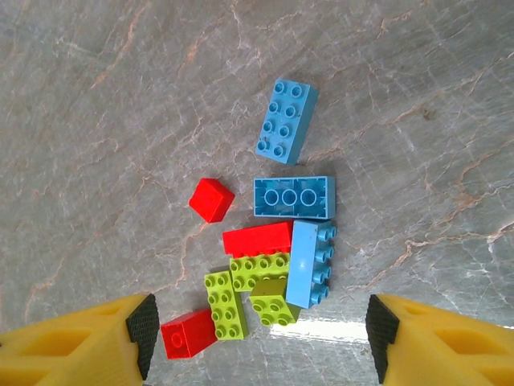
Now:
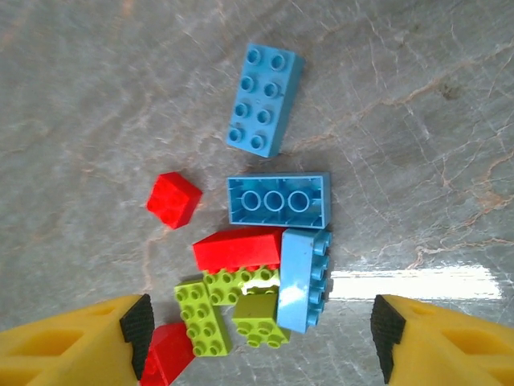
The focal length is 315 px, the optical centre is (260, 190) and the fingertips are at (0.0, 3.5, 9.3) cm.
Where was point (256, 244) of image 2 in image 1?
[272, 231]
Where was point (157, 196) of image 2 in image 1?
[197, 195]
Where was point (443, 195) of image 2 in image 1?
[426, 195]
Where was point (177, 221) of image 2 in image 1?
[212, 217]
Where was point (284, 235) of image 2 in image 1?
[295, 222]
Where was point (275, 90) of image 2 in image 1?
[294, 112]
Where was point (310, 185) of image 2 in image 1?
[317, 184]
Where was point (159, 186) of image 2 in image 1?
[200, 188]
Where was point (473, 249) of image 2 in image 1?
[452, 242]
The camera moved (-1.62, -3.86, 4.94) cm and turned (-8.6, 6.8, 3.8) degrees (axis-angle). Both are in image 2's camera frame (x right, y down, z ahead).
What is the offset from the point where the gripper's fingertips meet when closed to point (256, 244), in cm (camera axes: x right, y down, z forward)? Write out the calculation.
Same point in image 1: (272, 231)
Lens distortion: small
With the camera's turn undone = (272, 231) rotated by (8.6, -6.8, -3.8) degrees = (236, 184)
Shift in y = 184 - 244 = -60 px
Pixels from centre = 184 - 190 = -6 px
Depth = (focal length * move down - pixels from centre * move ahead) / shift = (315 * (-3.86) - (-6) * 4.94) / (-60) = (-1215.9 - (-29.64)) / (-60) = -1186.26 / (-60) = 19.8 cm
Right of the camera = (x - centre x) * depth / focal length = (256 - 260) * 19.8 / 315 = -0.3 cm
Down from the camera = (y - centre y) * depth / focal length = (244 - 190) * 19.8 / 315 = 3.4 cm
Offset = (right, down, depth) - fingertips = (-0.3, 3.4, 19.8) - (0.0, 3.5, 9.3) = (-0.3, -0.1, 10.5) cm
Between the fingers? no
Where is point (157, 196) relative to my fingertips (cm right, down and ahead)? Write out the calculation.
Same point in image 1: (197, 195)
Lens distortion: small
With the camera's turn undone = (197, 195) rotated by (8.6, -6.8, -3.8) degrees = (155, 152)
Shift in y = 152 - 196 = -44 px
Pixels from centre = 152 - 190 = -38 px
Depth = (focal length * move down - pixels from centre * move ahead) / shift = (315 * (-3.86) - (-38) * 4.94) / (-44) = (-1215.9 - (-187.72)) / (-44) = -1028.18 / (-44) = 23.4 cm
Right of the camera = (x - centre x) * depth / focal length = (157 - 260) * 23.4 / 315 = -7.7 cm
Down from the camera = (y - centre y) * depth / focal length = (196 - 190) * 23.4 / 315 = 0.4 cm
Offset = (right, down, depth) - fingertips = (-7.7, 0.4, 23.4) - (0.0, 3.5, 9.3) = (-7.7, -3.1, 14.1) cm
Between the fingers? no
